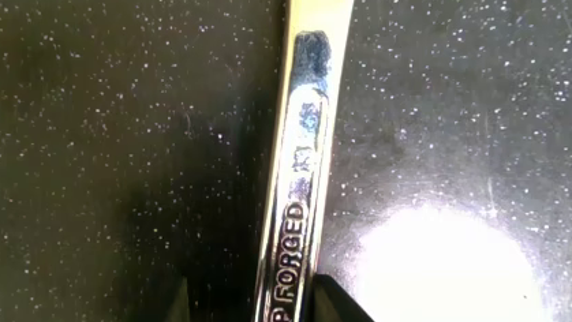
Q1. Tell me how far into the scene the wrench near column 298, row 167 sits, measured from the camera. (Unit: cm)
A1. 9.4

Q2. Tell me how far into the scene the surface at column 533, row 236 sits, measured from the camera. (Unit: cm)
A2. 10.6

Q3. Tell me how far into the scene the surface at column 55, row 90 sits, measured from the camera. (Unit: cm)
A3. 9.4

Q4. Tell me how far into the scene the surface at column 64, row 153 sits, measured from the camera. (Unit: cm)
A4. 9.5

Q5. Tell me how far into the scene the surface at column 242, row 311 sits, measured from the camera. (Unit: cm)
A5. 10.1

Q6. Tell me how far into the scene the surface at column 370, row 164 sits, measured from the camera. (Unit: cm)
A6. 10.2

